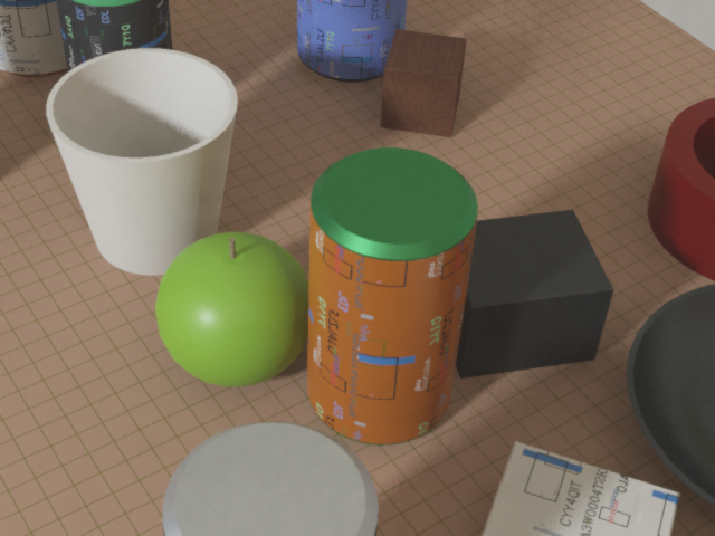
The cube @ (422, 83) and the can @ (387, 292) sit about 0.239 m from each other.
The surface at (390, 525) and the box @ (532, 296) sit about 0.119 m from each other.
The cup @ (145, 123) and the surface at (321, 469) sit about 0.297 m from each other.
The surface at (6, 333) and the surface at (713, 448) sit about 0.332 m from each other.
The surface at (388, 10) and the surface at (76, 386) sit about 0.292 m from each other.
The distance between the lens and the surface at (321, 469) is 0.370 m.
